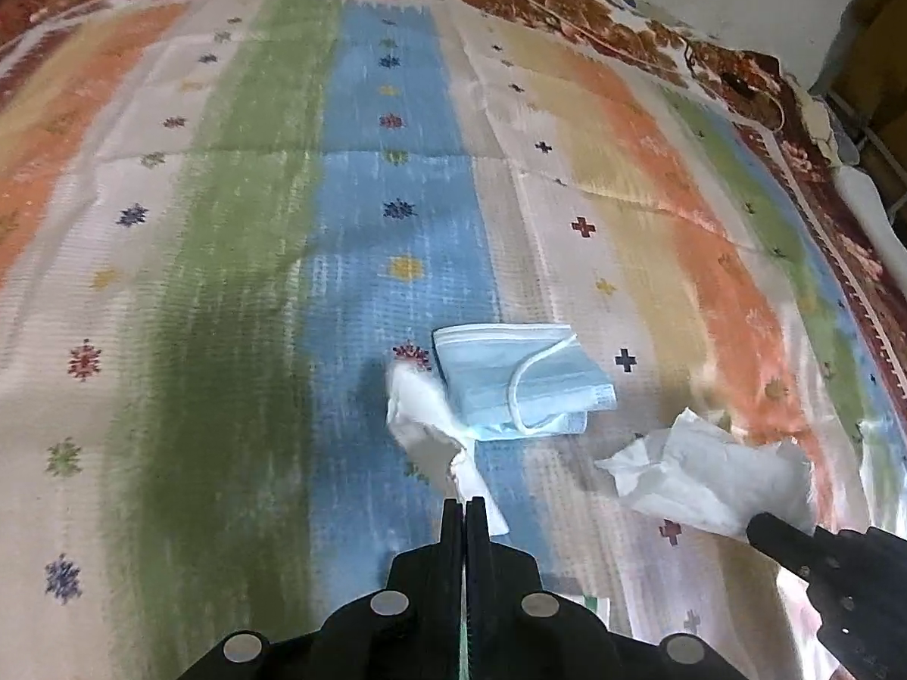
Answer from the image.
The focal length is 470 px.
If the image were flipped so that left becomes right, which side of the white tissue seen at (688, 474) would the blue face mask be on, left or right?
right

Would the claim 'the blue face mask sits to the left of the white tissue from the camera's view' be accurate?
yes

